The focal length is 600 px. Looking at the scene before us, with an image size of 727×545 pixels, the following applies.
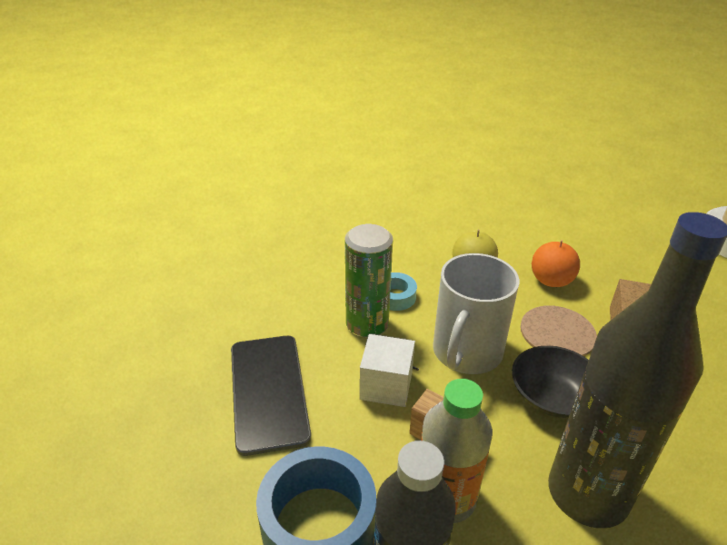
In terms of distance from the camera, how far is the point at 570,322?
748 millimetres

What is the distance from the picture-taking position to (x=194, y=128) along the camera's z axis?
1179 millimetres

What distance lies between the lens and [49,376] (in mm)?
676

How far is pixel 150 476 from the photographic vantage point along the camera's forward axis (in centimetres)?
57.8

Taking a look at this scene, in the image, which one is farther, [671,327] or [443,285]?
[443,285]

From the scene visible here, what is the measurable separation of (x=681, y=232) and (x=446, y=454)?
24.0 cm

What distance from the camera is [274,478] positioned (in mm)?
524

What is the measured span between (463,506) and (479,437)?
0.086 metres

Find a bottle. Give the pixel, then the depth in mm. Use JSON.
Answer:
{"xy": [461, 441], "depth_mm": 480}

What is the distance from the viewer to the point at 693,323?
0.418 metres

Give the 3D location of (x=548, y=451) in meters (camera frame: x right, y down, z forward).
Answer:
(0.185, 0.179, 0.605)

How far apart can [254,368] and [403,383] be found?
17.1 cm

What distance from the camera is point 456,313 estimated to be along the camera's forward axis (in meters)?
0.641

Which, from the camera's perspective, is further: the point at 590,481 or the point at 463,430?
the point at 590,481

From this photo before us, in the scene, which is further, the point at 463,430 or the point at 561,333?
the point at 561,333

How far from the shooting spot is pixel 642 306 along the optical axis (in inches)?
16.87

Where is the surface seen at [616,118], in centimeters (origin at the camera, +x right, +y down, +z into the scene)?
(51.7, -31.5, 123.7)

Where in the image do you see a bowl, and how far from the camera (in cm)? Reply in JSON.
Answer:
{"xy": [549, 378], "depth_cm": 67.6}

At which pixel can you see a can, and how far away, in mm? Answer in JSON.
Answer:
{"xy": [368, 279], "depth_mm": 669}

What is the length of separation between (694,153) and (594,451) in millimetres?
840
